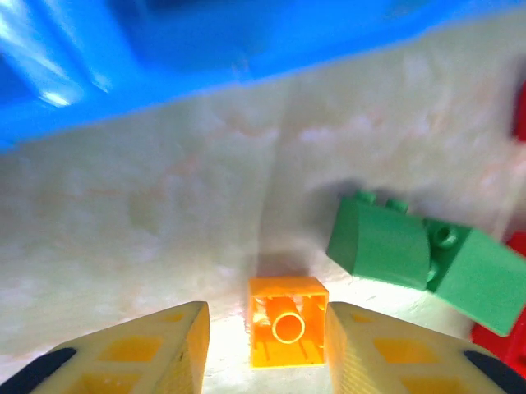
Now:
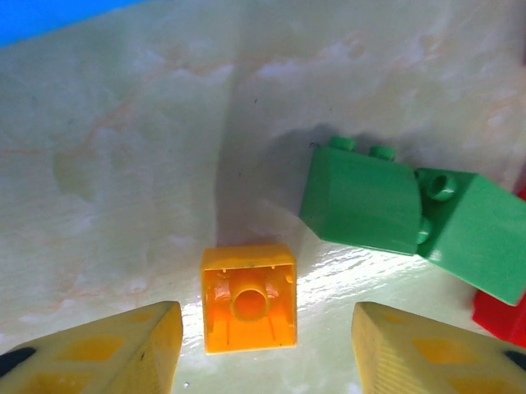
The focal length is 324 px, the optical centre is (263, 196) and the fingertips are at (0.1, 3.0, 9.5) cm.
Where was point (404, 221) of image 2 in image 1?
[416, 262]
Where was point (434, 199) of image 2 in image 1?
[439, 247]
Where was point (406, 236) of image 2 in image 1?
[417, 275]
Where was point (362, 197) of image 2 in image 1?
[383, 242]
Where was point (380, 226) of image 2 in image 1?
[397, 265]
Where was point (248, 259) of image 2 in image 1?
[287, 289]
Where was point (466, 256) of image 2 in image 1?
[465, 293]
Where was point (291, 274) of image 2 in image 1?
[323, 303]
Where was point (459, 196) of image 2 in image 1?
[459, 245]
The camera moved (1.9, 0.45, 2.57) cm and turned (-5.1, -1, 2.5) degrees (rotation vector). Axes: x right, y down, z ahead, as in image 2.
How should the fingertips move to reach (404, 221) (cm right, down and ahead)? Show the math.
Same point in image 1: (416, 262)
Lens distortion: small
Without the rotation = (416, 262) rotated by (5.1, 1, -2.5) degrees = (423, 226)
Parallax in x = 423 - 404 = 19 px
Pixels from centre = 423 - 263 = 160 px
Depth = (focal length * move right - pixels from centre * move ahead) / parallax = (324 * 1.9 - 160 * 2.57) / 19 = (615.6 - 411.2) / 19 = 204.4 / 19 = 10.8 cm
Right of the camera = (x - centre x) * depth / focal length = (404 - 263) * 10.8 / 324 = 4.7 cm
Down from the camera = (y - centre y) * depth / focal length = (221 - 196) * 10.8 / 324 = 0.8 cm
Offset = (right, down, depth) - fingertips = (4.7, 0.8, 10.8) - (0.1, 3.0, 9.5) = (4.6, -2.2, 1.3) cm
Between the fingers? no
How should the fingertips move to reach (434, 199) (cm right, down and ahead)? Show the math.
Same point in image 1: (439, 247)
Lens distortion: small, but the shift is too small to rely on once the turn is undone
Depth by eye ~ 10.9 cm
Right of the camera = (x - centre x) * depth / focal length = (434 - 263) * 10.9 / 324 = 5.8 cm
Down from the camera = (y - centre y) * depth / focal length = (199 - 196) * 10.9 / 324 = 0.1 cm
Offset = (right, down, depth) - fingertips = (5.8, 0.1, 10.9) - (0.1, 3.0, 9.5) = (5.7, -2.9, 1.4) cm
Between the fingers? no
